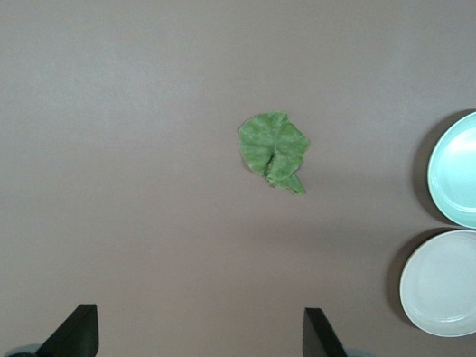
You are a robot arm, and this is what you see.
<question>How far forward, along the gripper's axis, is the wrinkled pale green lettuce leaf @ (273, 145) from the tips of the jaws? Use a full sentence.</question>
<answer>The fingertips would draw even with the wrinkled pale green lettuce leaf @ (273, 145) after a forward move of 41.4 cm.</answer>
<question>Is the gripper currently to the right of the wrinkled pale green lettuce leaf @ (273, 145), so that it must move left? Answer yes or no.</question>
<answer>No</answer>
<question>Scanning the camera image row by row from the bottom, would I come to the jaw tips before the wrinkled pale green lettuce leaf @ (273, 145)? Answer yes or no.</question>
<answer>Yes.</answer>
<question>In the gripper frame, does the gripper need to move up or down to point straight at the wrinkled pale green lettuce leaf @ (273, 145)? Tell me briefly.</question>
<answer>Shift up.</answer>
